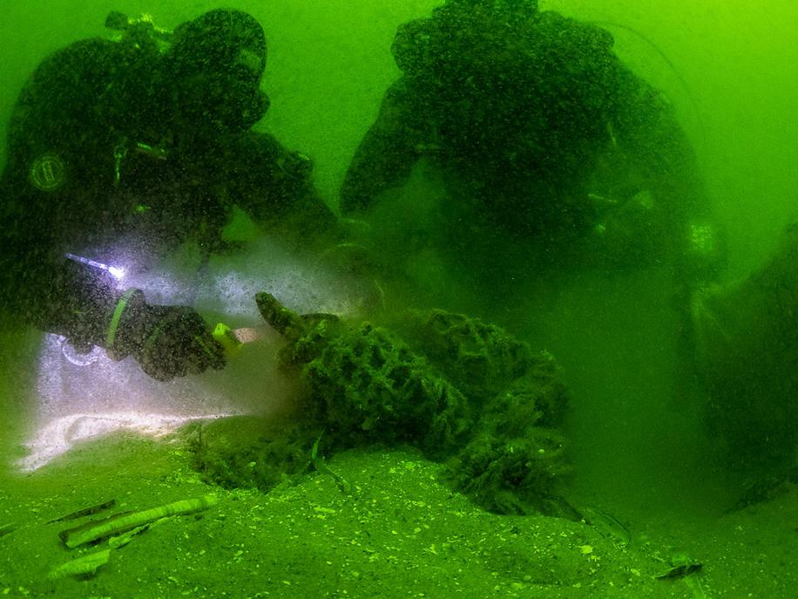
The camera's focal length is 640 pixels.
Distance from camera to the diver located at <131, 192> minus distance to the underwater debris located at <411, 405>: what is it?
About 0.2 meters.

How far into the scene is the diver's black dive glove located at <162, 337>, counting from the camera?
About 1.4 meters.

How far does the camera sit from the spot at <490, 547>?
About 1.0 meters.

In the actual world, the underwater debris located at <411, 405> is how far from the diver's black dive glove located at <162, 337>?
About 0.6 meters.

